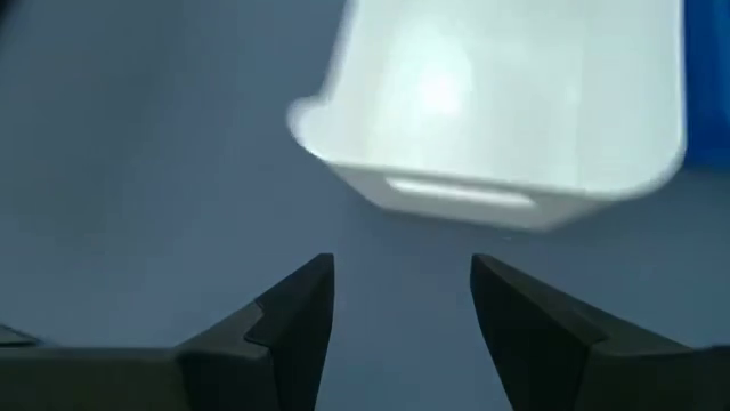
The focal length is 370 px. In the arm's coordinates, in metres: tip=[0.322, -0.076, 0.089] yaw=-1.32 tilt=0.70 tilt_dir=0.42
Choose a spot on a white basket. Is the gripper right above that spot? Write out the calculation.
White basket: at (501, 103)
Where the gripper would land: (412, 301)
Gap right in the picture ≈ 0.059 m
Gap up in the picture ≈ 0.117 m
Picture right, in the arm's axes = (cos(yaw), sin(yaw)) = (cos(-1.32), sin(-1.32)) = (0.248, -0.969)
Picture up, in the arm's axes = (-sin(yaw), cos(yaw)) = (0.969, 0.248)
Move = gap right · picture right + gap up · picture up = 0.059 · (0.248, -0.969) + 0.117 · (0.969, 0.248) = (0.128, -0.028) m
Goal = tip + move = (0.322, -0.076) + (0.128, -0.028) = (0.450, -0.104) m
Distance to move = √(0.128² + (-0.028)²) = 0.131 m
Lined up (within 0.02 m)? 0.131 ≥ 0.02, so no
